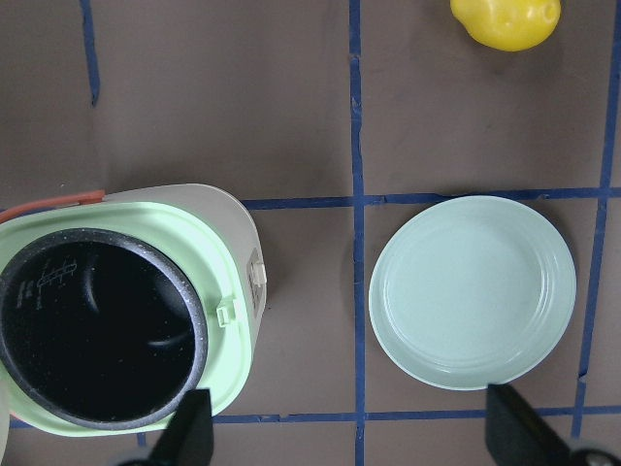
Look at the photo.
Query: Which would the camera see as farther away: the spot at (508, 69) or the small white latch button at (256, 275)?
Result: the spot at (508, 69)
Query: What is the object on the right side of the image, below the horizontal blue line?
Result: It is a pale, round plate.
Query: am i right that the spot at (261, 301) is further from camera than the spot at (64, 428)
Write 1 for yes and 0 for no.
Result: 1
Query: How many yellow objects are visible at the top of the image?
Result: One yellow object.
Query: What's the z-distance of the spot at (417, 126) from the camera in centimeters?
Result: roughly 42.6 cm
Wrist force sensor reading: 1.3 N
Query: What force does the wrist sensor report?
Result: The wrist sensor reports a force of 1.3 N.
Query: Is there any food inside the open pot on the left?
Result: No, none is visible.
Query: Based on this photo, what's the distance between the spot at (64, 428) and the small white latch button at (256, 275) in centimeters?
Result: roughly 16.7 cm
